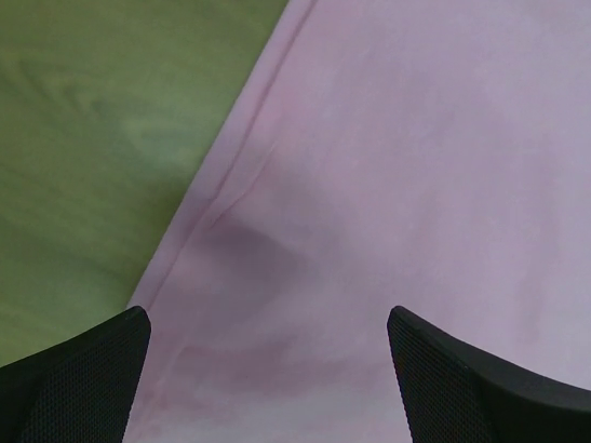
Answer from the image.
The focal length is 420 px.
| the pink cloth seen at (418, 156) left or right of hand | right |
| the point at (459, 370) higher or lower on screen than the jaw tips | lower |
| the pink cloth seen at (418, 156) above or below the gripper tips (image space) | above |
